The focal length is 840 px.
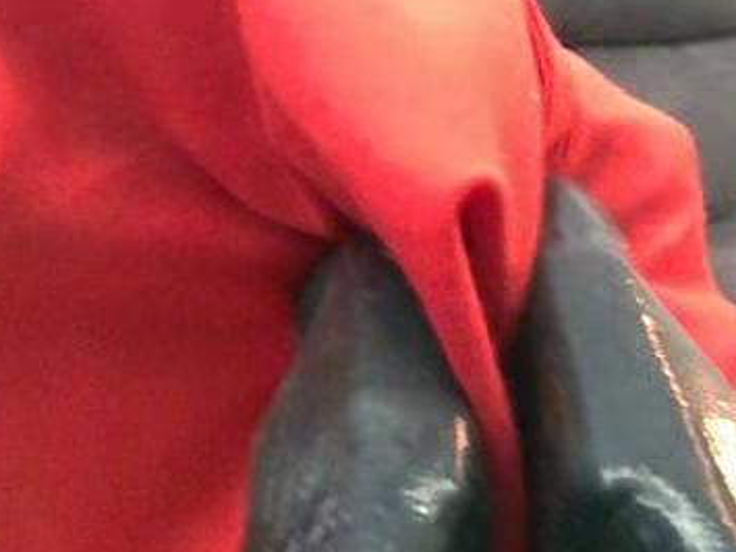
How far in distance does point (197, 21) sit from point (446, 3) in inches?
0.97

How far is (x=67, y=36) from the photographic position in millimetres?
82

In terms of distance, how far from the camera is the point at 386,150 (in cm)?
6.3

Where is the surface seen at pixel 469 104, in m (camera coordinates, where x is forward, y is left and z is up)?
(0.071, -0.009, 0.015)

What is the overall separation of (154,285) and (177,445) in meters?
0.019

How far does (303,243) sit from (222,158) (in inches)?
0.46

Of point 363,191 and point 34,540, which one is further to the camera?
point 34,540

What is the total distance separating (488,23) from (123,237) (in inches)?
1.70

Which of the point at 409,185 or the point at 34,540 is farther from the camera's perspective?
the point at 34,540

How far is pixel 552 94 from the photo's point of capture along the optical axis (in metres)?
0.090

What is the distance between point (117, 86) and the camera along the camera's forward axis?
83mm

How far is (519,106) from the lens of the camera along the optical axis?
7.7 cm

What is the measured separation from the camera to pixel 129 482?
0.312 feet

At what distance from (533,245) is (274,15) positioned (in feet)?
0.095

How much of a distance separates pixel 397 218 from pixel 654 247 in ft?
0.208

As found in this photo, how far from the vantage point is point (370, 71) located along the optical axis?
2.66 inches

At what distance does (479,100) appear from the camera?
0.073 meters

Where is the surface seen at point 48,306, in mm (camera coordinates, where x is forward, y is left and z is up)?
(89, 34, -3)

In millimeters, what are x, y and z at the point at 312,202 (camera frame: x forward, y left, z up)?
(79, 5, 7)

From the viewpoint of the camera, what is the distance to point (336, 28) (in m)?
0.069
